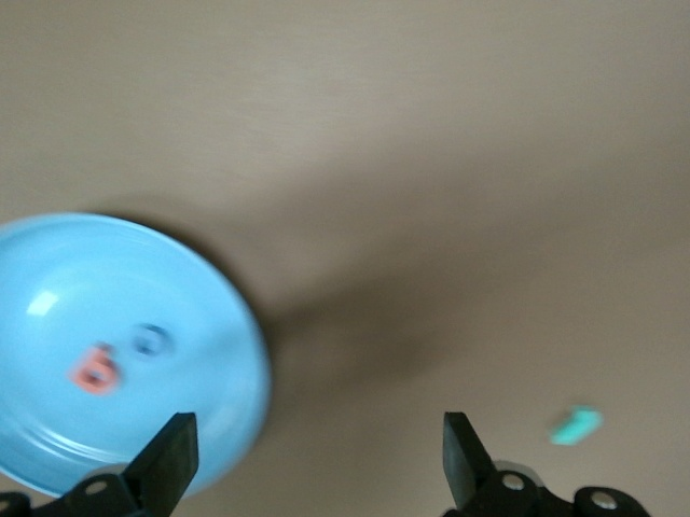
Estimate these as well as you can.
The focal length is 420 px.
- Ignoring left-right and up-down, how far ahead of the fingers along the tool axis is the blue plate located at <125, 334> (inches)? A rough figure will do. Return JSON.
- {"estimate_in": 4}
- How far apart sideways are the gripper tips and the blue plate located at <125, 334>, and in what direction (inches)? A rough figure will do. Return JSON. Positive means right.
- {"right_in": -5}
